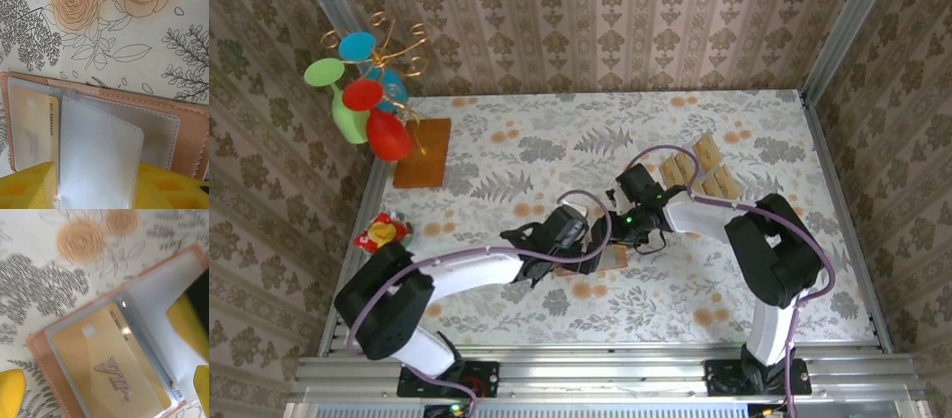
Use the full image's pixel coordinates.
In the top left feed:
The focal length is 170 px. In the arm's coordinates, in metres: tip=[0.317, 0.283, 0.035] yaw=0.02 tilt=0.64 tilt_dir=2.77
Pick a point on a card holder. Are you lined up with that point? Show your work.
Card holder: at (192, 130)
Spot straight below the gripper: (106, 155)
Gap right in the image ≈ 0.045 m
Gap up in the image ≈ 0.025 m
Image right, in the arm's axes = (cos(yaw), sin(yaw)) = (cos(0.02), sin(0.02)) = (1.000, 0.020)
Image up, in the arm's axes = (-sin(yaw), cos(yaw)) = (-0.020, 1.000)
Move = gap right * image right + gap up * image up = 0.045 * (1.000, 0.020) + 0.025 * (-0.020, 1.000) = (0.044, 0.026) m
Goal = tip + move = (0.317, 0.283) + (0.044, 0.026) = (0.361, 0.309) m
Distance to move = sqrt(0.044^2 + 0.026^2) = 0.051 m
Lined up (within 0.02 m)? 0.051 >= 0.02, so no
